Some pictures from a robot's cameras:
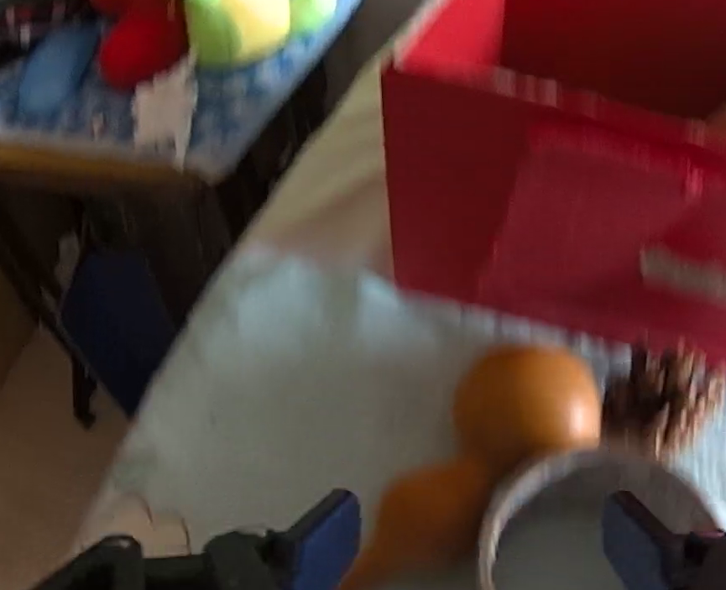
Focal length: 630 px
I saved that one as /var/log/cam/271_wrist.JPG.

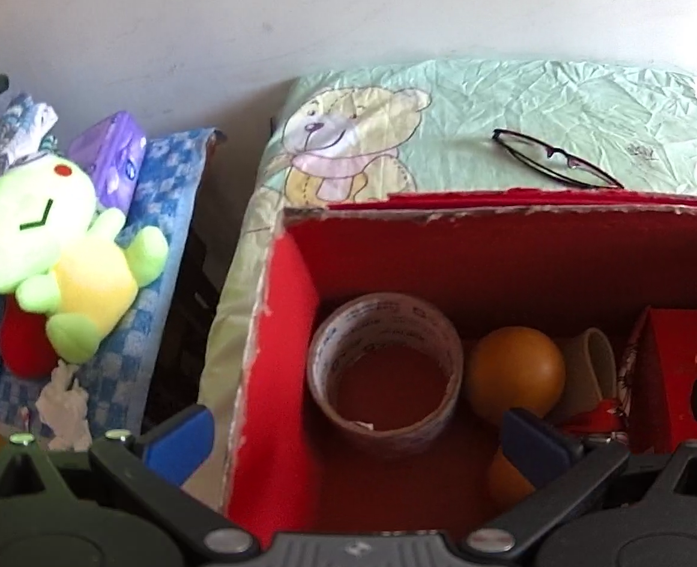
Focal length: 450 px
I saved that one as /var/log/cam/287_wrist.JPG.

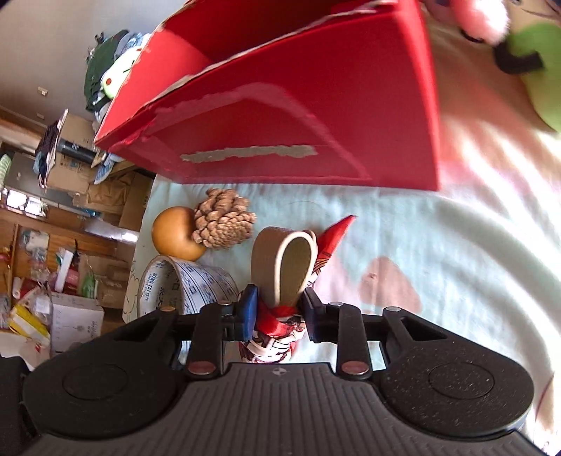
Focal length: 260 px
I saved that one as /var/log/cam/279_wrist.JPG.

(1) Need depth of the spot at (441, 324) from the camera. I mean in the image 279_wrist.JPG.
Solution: 12.7 cm
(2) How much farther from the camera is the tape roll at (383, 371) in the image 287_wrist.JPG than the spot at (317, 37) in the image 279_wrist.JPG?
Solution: 22.8 cm
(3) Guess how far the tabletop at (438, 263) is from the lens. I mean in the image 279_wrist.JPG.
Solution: 13.8 cm
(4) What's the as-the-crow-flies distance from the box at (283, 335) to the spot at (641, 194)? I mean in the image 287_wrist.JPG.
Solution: 18.2 cm
